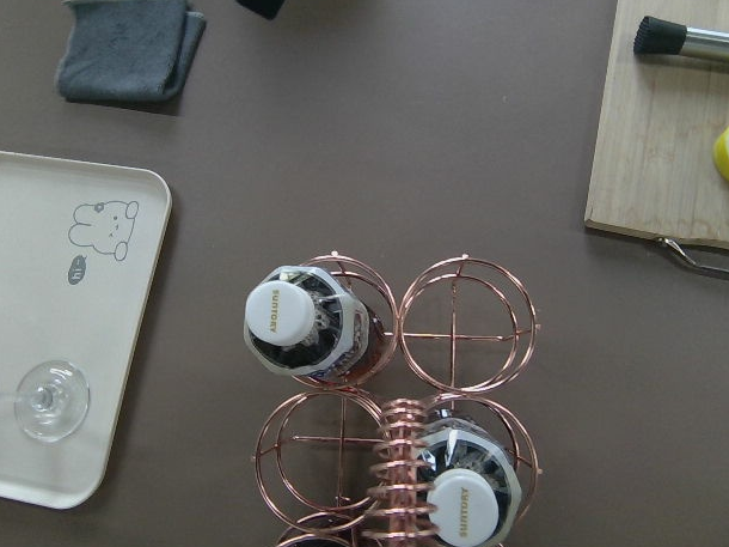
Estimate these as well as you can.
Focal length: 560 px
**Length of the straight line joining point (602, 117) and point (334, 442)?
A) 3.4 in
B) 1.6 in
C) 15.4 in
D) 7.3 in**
C

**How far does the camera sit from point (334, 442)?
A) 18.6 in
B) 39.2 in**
A

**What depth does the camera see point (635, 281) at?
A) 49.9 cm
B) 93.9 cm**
A

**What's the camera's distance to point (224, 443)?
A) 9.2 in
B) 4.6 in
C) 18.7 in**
C

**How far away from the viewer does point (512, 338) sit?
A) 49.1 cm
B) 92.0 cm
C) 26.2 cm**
A

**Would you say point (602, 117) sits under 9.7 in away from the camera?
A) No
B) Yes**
A

